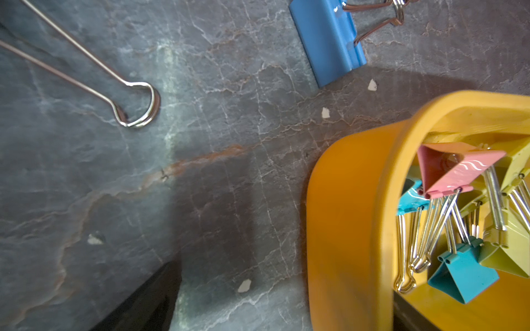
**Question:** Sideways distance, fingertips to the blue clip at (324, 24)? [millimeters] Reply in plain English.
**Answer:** 36mm to the right, approximately.

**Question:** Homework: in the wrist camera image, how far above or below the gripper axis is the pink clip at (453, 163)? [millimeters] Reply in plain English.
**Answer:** Should be 39mm up.

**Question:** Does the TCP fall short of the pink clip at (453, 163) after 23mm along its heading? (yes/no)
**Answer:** yes

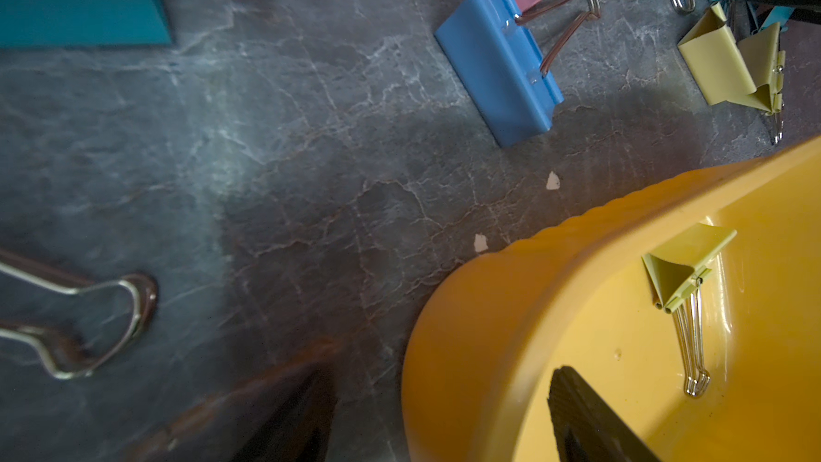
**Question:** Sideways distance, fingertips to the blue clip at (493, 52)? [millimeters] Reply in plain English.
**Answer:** 18mm to the right, approximately.

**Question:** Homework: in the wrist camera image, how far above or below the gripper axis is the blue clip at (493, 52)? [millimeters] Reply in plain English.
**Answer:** Should be 83mm up.

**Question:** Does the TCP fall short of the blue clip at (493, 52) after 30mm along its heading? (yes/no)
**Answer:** yes

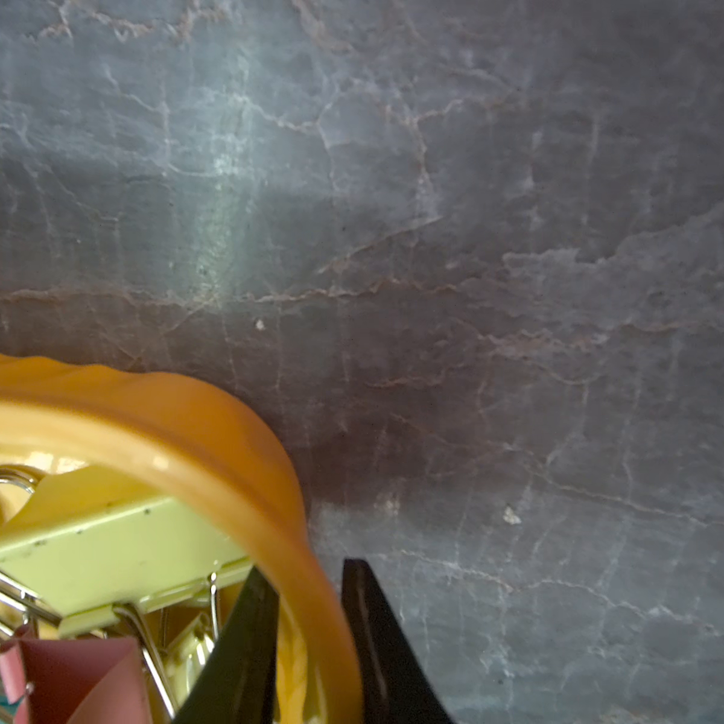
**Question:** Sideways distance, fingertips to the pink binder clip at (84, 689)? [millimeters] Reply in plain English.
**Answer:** 51mm to the left, approximately.

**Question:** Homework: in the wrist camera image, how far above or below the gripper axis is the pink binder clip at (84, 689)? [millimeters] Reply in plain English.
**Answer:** Should be 18mm down.

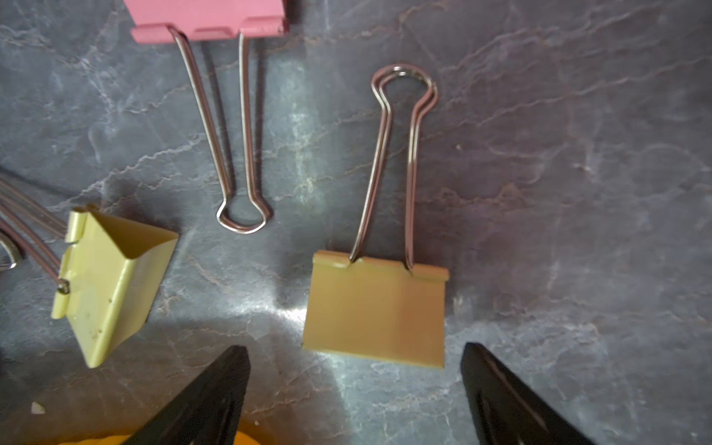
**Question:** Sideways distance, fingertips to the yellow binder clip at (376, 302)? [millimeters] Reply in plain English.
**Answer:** 9mm to the right, approximately.

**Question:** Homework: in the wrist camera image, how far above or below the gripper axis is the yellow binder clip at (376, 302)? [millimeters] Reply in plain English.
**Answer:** Should be 22mm up.

